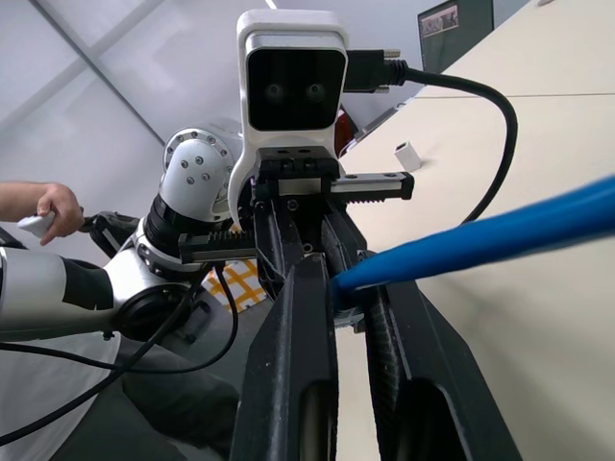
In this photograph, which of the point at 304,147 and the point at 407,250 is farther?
the point at 304,147

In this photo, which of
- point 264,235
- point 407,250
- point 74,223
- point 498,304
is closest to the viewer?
point 407,250

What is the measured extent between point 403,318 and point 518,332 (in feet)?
0.660

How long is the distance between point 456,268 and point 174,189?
0.241 metres

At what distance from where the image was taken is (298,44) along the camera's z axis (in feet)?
0.463

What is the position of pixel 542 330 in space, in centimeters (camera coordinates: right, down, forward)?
(14.0, 5.7, 21.9)

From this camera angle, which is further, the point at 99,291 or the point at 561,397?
the point at 99,291

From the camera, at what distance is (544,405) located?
0.623 feet

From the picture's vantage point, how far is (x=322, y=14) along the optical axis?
0.147 meters

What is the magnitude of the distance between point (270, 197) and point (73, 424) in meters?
0.607

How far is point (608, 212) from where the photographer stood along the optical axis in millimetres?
41

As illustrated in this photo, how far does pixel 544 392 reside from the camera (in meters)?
0.195

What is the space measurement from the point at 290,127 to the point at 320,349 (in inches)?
5.07

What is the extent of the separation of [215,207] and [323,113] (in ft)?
0.443

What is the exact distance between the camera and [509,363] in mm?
218

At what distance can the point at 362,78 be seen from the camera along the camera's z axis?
161mm

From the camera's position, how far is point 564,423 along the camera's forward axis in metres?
0.179

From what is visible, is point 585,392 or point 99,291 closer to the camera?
point 585,392

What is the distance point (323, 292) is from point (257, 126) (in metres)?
0.115

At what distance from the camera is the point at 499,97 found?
7.39 inches

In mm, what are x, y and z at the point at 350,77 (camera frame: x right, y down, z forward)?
(20, -66, 160)

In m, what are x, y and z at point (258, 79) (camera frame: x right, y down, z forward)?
(-0.018, -0.061, 0.150)

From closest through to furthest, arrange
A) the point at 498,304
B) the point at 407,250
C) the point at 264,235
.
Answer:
the point at 407,250
the point at 264,235
the point at 498,304
